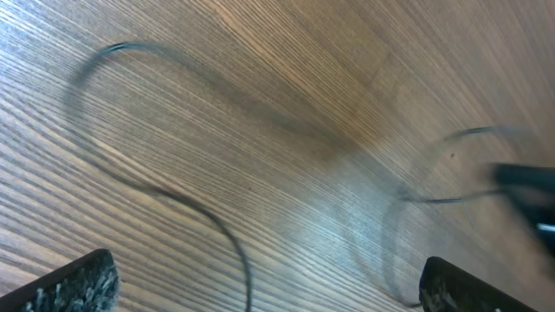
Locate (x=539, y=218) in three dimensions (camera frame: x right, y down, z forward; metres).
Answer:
(0.211, 0.050, 0.258)

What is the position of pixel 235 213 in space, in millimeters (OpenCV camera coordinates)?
(-37, 49, 276)

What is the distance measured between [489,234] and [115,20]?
0.552 metres

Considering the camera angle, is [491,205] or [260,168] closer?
[260,168]

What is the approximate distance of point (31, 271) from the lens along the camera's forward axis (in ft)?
0.688

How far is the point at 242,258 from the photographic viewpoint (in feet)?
0.938

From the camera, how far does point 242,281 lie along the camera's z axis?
0.289 m

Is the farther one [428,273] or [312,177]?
[312,177]

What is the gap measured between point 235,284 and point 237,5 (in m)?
0.238

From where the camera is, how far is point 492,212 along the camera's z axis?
0.481 meters

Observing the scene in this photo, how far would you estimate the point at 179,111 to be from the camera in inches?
9.54

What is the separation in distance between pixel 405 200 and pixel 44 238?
0.353 m

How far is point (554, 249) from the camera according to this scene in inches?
9.86

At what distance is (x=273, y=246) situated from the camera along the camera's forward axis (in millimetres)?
300

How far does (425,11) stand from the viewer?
1.163ft

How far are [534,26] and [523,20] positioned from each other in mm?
33

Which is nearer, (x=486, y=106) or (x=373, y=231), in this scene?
(x=373, y=231)

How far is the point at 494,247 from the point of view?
0.499m

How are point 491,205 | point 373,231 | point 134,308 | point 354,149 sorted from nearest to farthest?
1. point 134,308
2. point 354,149
3. point 373,231
4. point 491,205

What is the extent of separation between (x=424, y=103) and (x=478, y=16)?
143 mm

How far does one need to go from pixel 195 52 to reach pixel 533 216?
0.301m

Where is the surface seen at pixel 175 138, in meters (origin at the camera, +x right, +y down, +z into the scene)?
(-0.078, -0.014, 0.244)

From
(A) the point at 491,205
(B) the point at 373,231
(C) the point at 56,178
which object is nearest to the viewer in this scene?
(C) the point at 56,178
